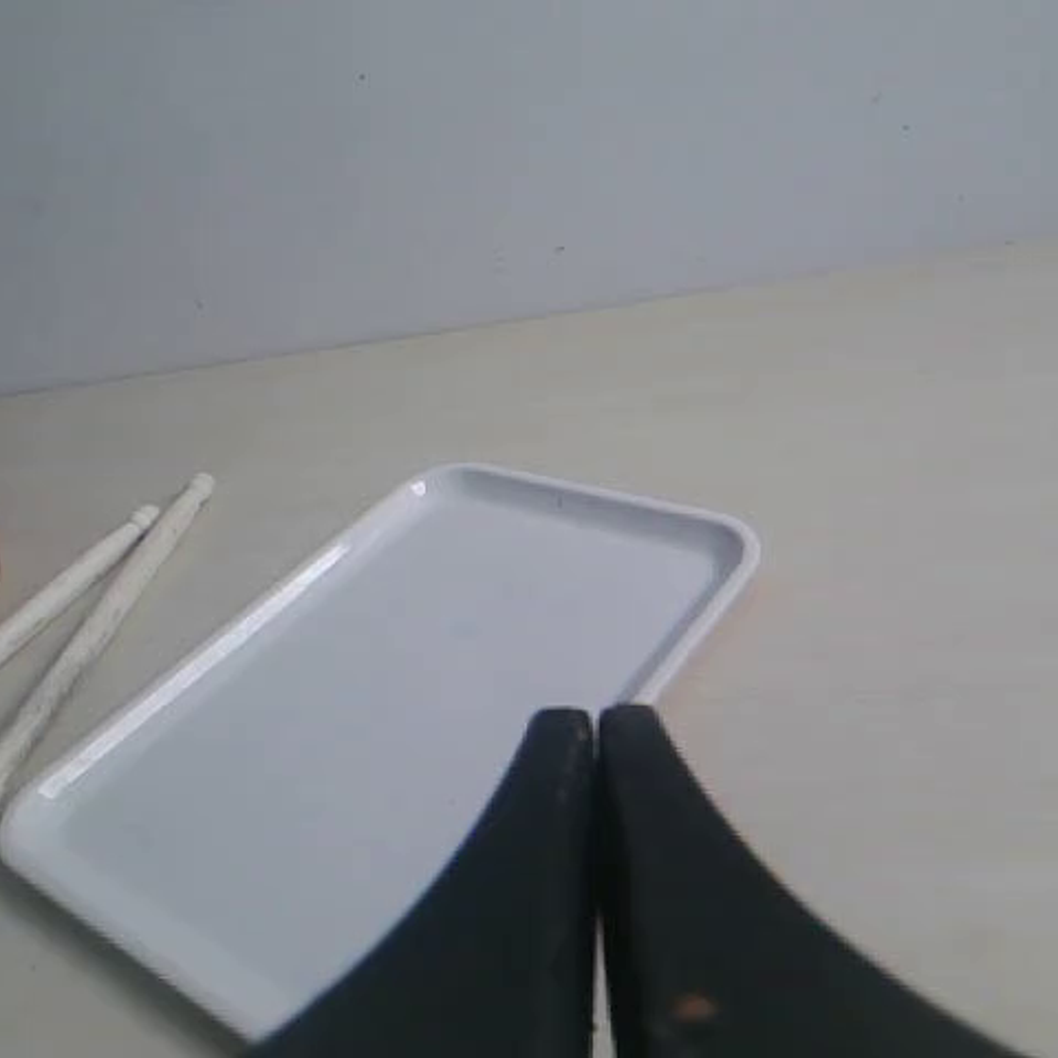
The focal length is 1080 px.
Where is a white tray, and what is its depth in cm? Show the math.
Pixel: (265, 810)
Edge pixels: (111, 941), (647, 499)
Apparent span = √((647 − 111)² + (941 − 499)²) = 695 px
True span ≈ 25.8 cm
Distance from the camera = focal length × true span ÷ apparent span = 1080 × 25.8 ÷ 695 = 40.1 cm
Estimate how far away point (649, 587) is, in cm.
43.7
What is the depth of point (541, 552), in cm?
47.4
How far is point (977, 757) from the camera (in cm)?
33.7
